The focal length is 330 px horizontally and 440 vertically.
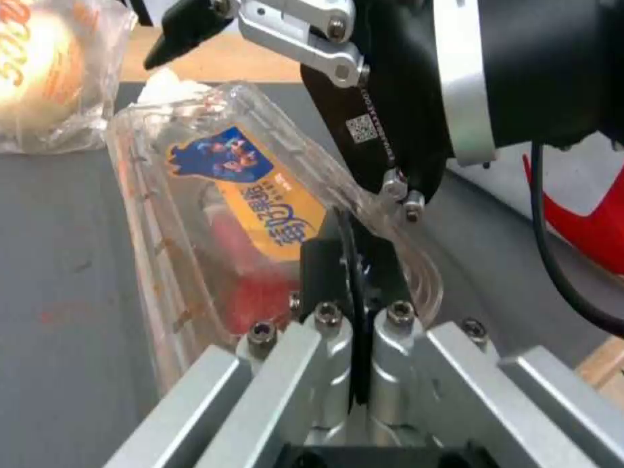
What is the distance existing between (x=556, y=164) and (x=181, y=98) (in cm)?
31.1

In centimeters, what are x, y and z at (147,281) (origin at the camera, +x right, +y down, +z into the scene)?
(-8.4, 1.8, 16.8)

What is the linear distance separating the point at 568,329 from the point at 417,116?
0.142 metres

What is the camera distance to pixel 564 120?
10.5 cm

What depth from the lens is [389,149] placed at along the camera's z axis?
0.137 meters

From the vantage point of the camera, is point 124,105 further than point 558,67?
Yes

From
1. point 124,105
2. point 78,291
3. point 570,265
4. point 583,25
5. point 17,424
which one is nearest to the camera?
point 583,25

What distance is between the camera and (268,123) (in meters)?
0.329

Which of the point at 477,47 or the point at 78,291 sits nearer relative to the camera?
the point at 477,47

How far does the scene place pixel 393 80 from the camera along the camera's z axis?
0.118m

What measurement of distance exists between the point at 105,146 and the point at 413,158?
0.750ft

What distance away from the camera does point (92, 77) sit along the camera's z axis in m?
0.240

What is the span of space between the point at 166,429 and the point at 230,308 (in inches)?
3.91

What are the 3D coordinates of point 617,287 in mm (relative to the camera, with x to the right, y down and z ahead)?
(201, 27, 214)

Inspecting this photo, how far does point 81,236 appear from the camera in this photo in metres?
0.180

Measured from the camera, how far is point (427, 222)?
24.4cm

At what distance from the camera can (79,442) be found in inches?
4.39

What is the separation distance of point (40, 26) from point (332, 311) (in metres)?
0.242

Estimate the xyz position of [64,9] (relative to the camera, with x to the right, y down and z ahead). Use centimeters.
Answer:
(-16.5, -11.2, 21.6)

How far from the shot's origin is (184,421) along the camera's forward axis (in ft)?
0.223

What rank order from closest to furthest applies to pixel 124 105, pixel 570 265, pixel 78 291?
pixel 78 291, pixel 570 265, pixel 124 105
